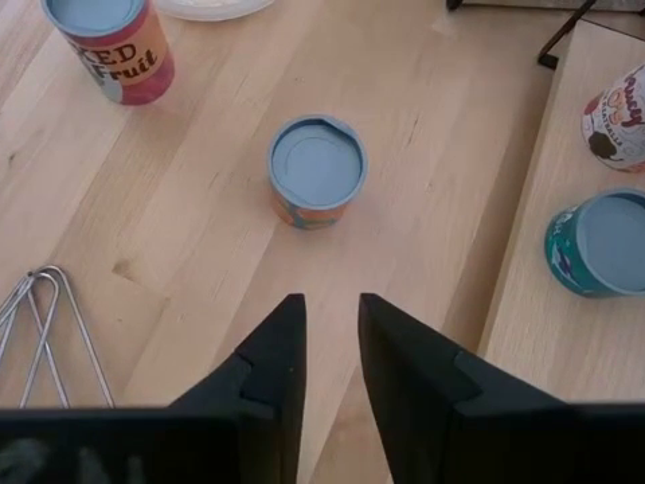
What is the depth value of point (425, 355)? 0.073m
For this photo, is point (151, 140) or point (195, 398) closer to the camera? Point (195, 398)
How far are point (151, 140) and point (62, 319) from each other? 0.145m
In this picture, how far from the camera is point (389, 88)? 0.359m
